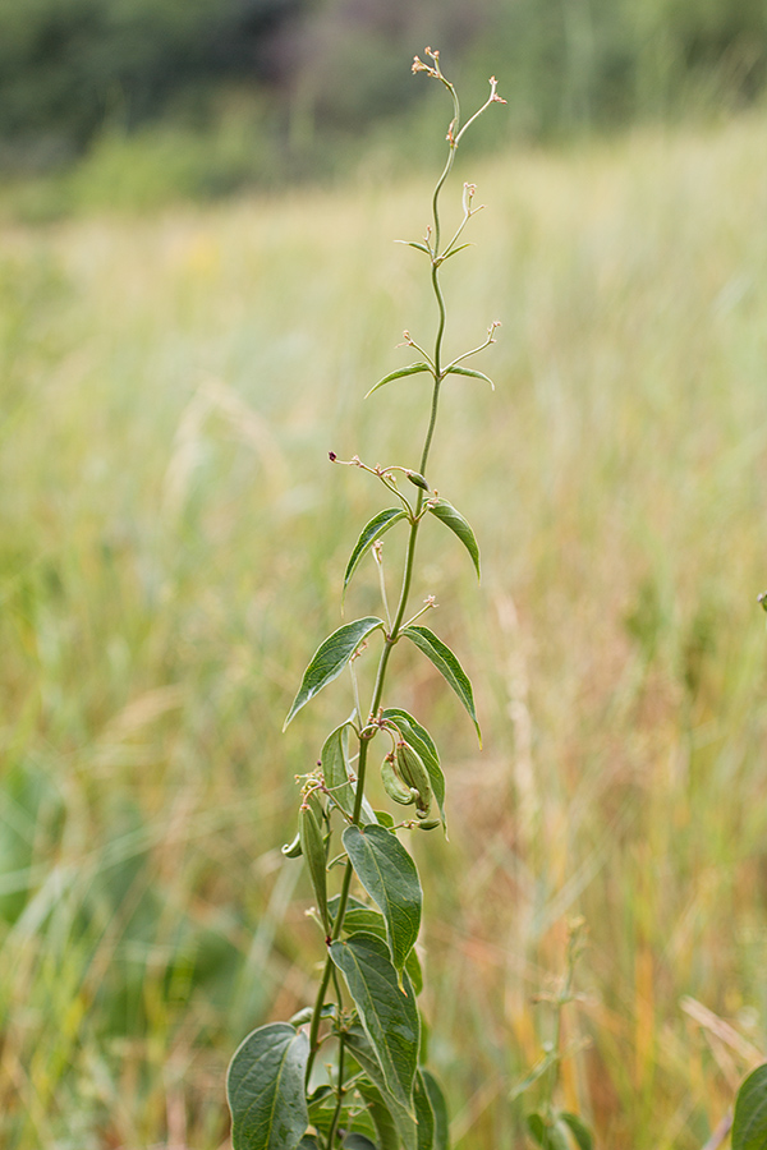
From the lens, the slender upright stem at pixel x=407, y=570 is about 45.2 cm away.
